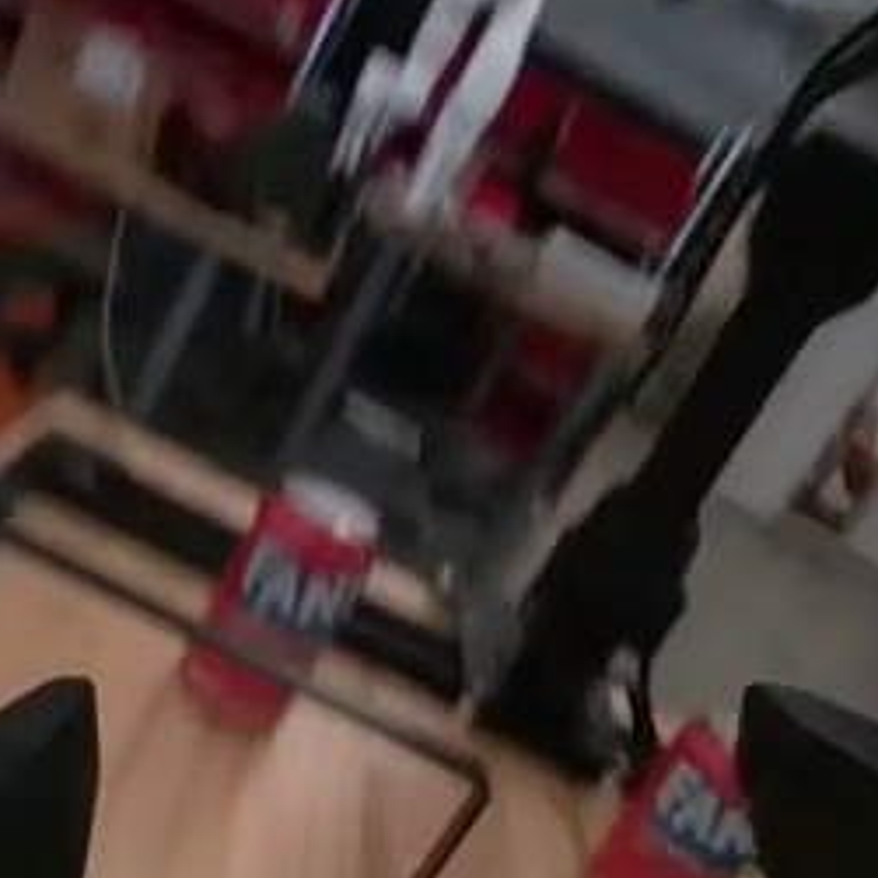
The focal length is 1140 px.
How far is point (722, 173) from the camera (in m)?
3.730
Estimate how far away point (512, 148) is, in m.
3.756
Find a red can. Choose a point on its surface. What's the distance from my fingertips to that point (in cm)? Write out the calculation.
Where the fingertips would meet: pixel (444, 740), depth ≈ 11.0 cm
Red can: pixel (669, 862), depth ≈ 57.0 cm
Forward = object depth - fingertip depth = 57.0 - 11.0 = 46.0 cm
Right of the fingertips ≈ 15.6 cm
Down from the fingertips ≈ 14.2 cm
Total distance = √(forward² + right² + down²) = √(46.0² + 15.6² + 14.2²) = 50.6 cm
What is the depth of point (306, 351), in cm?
285.1
